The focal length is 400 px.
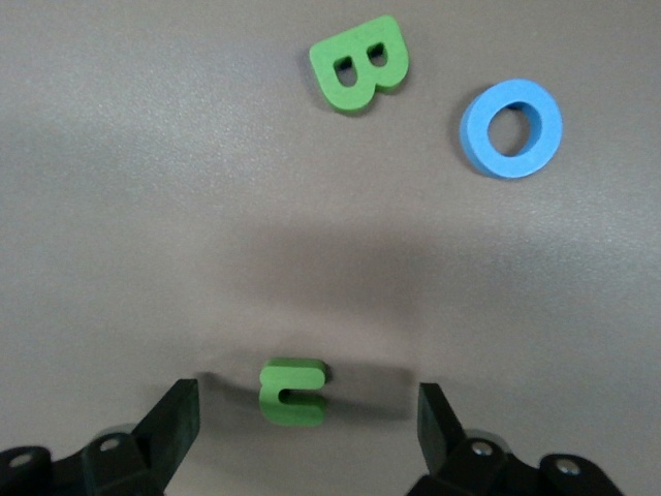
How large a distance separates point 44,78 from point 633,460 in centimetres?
26.3

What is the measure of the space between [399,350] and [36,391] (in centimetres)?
14.0

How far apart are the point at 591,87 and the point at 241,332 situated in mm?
154

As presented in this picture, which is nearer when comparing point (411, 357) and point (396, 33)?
point (396, 33)

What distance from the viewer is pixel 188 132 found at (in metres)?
0.141

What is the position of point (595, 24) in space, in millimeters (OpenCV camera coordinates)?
(90, -79, 137)

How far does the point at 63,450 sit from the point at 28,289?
64mm

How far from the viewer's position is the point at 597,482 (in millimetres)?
92

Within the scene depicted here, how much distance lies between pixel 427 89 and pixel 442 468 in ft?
0.387

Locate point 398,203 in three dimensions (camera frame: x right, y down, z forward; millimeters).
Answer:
(23, -18, 145)

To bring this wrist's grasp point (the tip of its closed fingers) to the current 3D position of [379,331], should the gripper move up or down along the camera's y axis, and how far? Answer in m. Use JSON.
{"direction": "up", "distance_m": 0.033}

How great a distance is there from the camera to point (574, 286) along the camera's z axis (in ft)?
0.489

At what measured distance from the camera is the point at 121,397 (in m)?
0.153

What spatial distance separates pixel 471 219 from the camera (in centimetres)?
14.6

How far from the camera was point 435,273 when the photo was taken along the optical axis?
0.486 ft

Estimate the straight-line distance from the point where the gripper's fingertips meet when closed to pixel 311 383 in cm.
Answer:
2.3

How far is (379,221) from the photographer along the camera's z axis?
0.145 metres

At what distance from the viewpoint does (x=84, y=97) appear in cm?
13.9

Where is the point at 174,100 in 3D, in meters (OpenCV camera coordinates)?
(-0.056, -0.053, 0.139)

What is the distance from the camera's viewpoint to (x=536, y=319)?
15.1 centimetres

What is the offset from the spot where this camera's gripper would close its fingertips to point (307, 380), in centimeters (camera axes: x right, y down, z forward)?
(0.1, -1.6, -1.9)

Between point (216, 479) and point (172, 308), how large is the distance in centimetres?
7.2

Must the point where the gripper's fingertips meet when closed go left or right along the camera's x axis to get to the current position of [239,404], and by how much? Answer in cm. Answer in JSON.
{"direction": "left", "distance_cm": 2.6}
